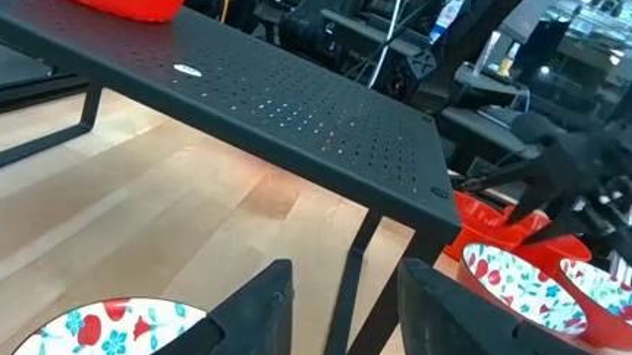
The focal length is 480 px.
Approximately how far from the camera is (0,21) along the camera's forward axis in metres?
0.22

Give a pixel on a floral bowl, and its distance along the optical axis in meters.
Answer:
(120, 332), 0.226 meters

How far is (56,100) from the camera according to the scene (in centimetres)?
50.3

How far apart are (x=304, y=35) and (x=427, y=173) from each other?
4.526 feet

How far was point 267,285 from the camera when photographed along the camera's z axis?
8.7 centimetres

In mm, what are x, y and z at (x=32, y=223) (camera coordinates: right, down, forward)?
(-200, 33, 323)

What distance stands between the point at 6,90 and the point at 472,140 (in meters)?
0.87

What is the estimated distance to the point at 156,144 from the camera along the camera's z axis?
50.6 cm

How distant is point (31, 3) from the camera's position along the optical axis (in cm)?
26.0

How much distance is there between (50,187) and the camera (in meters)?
0.37

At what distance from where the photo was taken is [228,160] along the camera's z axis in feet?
1.79

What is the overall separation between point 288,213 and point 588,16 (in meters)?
2.53

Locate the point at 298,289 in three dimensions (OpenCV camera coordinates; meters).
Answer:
(-0.015, 0.093, 0.387)

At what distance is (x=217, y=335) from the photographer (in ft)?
0.22

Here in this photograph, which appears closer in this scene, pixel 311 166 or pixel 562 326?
pixel 311 166

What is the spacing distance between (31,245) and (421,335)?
30.2 centimetres

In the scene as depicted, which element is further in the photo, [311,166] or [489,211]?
[489,211]

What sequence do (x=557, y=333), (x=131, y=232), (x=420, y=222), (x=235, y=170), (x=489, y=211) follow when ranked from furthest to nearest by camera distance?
(x=489, y=211), (x=235, y=170), (x=557, y=333), (x=131, y=232), (x=420, y=222)
